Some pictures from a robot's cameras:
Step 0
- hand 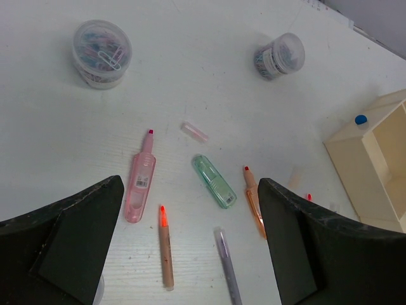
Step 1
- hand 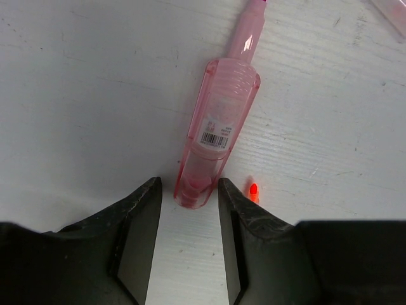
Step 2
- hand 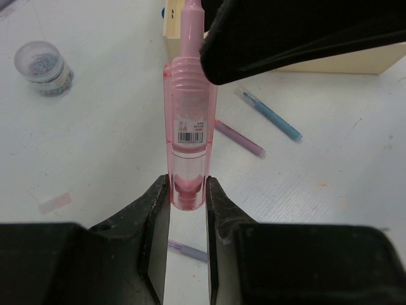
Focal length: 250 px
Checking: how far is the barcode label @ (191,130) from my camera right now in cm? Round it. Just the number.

12

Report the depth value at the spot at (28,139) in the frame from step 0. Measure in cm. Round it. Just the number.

27

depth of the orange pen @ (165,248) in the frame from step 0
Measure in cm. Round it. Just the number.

31

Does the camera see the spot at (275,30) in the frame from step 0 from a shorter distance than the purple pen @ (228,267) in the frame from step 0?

No.

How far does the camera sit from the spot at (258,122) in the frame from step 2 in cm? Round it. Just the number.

37

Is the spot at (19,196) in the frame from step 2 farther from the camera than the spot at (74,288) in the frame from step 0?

Yes.

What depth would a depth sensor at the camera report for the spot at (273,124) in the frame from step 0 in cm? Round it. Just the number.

41

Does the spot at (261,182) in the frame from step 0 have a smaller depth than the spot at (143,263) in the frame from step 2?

No.

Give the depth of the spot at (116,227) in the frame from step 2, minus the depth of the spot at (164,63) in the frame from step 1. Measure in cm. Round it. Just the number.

-5

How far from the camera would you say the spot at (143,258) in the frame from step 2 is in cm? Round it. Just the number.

7

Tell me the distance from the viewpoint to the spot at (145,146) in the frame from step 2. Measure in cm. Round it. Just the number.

35

